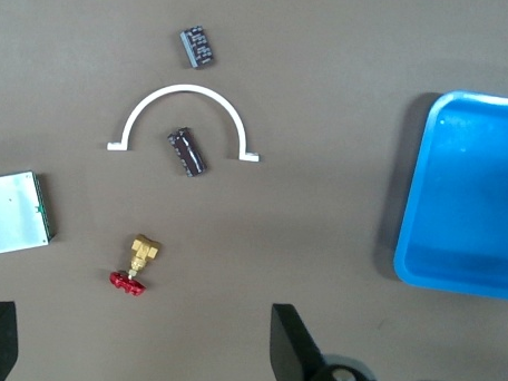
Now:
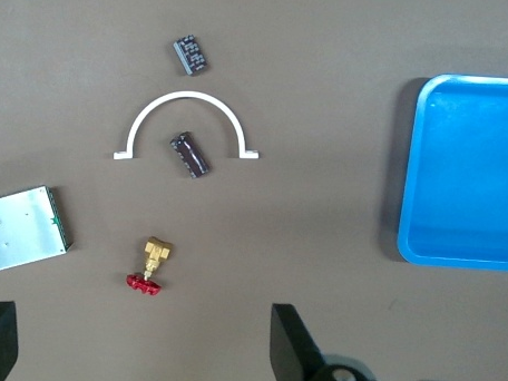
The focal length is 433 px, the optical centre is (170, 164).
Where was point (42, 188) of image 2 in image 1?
[29, 174]
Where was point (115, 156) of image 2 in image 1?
[108, 146]
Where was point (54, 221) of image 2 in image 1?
[38, 209]
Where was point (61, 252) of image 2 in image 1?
[43, 243]
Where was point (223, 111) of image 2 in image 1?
[226, 109]
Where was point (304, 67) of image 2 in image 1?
[314, 71]
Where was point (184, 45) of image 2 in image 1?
[191, 35]
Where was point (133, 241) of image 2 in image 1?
[119, 237]
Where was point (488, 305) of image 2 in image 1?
[479, 332]
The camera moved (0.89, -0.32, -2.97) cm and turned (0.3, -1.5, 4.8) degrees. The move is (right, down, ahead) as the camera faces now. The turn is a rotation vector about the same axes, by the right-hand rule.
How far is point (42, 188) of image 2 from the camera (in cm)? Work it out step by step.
Match in image 1: (29, 174)
Lens distortion: small
Corrected for the turn = (29, 174) rotated by (-0.3, 1.5, -4.8) degrees = (43, 187)
Shift in x = 43 − 42 = 1 px, too small to triangulate
Depth ≈ 58.9 cm
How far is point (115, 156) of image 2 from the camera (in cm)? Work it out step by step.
Match in image 1: (108, 146)
Lens distortion: small
Corrected for the turn = (108, 146) rotated by (-0.3, 1.5, -4.8) degrees = (118, 153)
Shift in x = 118 − 115 = 3 px, too small to triangulate
Depth ≈ 59.4 cm
